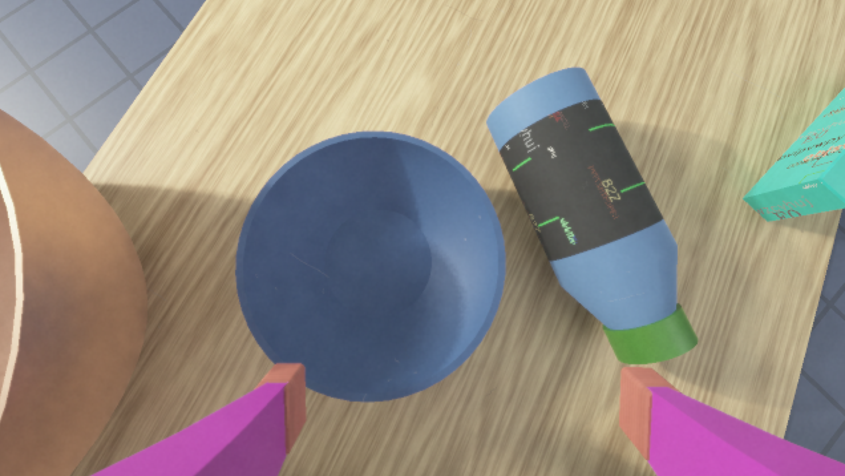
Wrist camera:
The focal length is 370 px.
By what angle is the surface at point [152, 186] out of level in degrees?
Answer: 0
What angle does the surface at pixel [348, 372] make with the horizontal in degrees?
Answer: 57
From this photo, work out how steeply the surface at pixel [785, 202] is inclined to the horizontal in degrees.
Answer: 90
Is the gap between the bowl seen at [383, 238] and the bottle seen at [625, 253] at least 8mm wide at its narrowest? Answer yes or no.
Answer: yes
